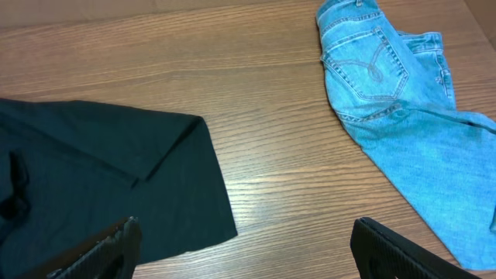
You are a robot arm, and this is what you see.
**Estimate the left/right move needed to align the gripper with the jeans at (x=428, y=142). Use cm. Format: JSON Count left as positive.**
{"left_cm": -29.3}

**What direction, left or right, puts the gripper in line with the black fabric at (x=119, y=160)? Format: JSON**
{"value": "left"}

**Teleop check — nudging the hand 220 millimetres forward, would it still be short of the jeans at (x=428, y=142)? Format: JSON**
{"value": true}

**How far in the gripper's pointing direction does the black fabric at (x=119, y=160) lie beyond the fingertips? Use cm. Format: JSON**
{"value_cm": 28.5}

